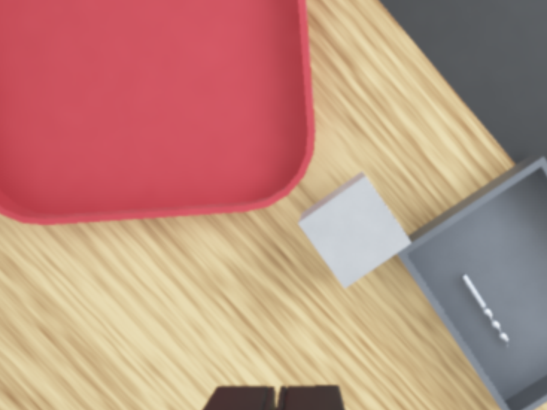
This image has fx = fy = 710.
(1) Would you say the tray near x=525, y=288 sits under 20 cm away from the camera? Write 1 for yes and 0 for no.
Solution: 0
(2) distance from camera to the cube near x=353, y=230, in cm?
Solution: 39.9 cm
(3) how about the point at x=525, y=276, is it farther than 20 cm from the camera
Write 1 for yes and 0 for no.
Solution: 1
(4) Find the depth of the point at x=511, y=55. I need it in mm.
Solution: 425 mm
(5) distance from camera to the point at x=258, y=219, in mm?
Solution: 450 mm
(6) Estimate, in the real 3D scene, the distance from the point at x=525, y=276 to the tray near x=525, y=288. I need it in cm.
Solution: 0.8 cm
